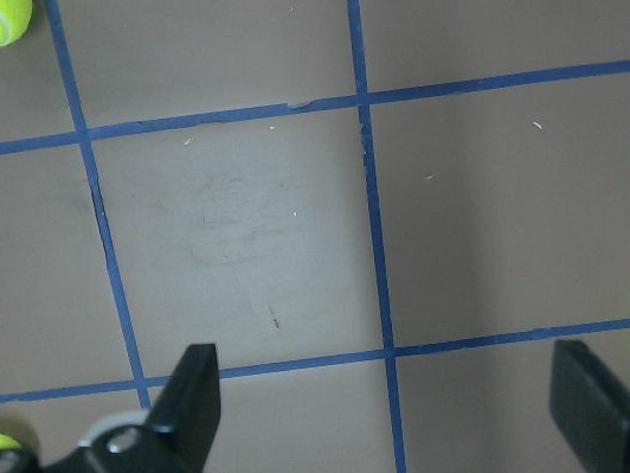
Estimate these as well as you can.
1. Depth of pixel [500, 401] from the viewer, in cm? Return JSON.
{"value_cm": 53.9}
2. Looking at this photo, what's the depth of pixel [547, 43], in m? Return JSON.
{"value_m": 0.443}
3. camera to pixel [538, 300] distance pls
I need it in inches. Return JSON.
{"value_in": 20.0}
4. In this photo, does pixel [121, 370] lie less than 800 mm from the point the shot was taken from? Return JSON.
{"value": true}
